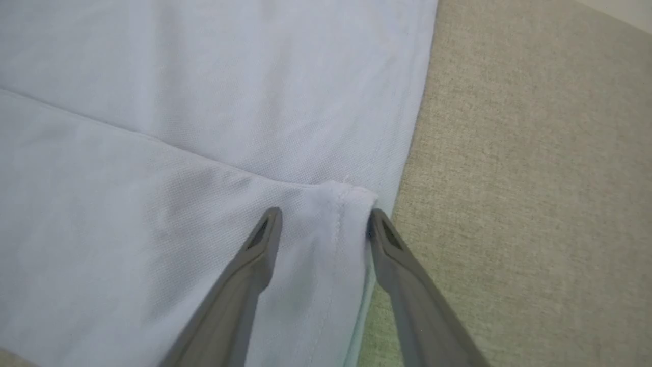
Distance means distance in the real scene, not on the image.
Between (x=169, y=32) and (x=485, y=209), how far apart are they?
19.7 cm

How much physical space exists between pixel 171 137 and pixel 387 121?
11.2cm

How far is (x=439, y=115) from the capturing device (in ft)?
0.458

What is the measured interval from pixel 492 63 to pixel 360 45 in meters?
0.085

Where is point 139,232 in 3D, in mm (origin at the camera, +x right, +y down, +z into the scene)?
(-84, 13, 112)

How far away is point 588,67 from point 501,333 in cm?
19.7

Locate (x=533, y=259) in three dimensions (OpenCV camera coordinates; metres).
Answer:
(0.104, 0.028, 0.123)

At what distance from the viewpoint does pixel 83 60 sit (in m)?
0.130

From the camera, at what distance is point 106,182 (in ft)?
0.392

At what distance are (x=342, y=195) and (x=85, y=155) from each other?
12.9cm

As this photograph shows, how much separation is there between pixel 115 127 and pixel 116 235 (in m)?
0.056

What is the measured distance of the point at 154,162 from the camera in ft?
0.398

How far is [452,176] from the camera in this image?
0.130 m

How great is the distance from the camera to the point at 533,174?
0.136 m

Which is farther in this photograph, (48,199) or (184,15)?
(184,15)

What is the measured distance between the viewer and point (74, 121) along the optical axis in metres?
0.121

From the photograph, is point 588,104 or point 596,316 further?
point 588,104

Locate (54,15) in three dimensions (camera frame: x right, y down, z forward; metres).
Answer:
(-0.161, -0.111, 0.135)

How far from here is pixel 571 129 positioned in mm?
148

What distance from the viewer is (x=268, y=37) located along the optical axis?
14.4cm
